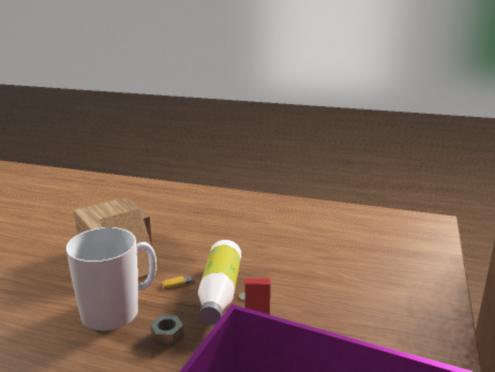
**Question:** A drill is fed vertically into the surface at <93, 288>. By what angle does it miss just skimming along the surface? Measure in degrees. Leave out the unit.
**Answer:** 3

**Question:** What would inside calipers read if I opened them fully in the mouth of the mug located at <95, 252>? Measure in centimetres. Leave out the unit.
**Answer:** 9.0

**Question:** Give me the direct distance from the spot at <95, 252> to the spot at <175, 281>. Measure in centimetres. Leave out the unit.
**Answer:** 13.3

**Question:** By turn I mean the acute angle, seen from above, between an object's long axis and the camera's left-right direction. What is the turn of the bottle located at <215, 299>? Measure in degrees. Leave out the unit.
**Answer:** 85

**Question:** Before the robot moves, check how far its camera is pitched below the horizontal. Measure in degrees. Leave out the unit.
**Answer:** 23

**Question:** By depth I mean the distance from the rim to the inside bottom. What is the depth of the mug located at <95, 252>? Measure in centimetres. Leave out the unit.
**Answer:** 10.8

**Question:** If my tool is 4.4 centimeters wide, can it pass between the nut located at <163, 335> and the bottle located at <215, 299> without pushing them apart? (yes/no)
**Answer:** no

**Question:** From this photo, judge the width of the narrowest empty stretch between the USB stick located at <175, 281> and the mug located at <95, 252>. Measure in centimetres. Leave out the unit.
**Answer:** 3.6

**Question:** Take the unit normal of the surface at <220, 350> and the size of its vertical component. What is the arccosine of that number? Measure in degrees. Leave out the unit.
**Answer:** 90

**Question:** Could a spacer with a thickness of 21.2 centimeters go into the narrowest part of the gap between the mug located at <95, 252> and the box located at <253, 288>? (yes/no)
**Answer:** no

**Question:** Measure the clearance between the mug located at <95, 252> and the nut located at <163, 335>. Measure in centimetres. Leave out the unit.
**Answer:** 4.4

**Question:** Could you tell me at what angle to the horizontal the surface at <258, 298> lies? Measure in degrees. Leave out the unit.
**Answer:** 90

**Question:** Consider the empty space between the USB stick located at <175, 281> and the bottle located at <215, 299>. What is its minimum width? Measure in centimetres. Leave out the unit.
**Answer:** 2.5

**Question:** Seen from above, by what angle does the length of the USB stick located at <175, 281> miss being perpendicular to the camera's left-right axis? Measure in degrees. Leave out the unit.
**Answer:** 68

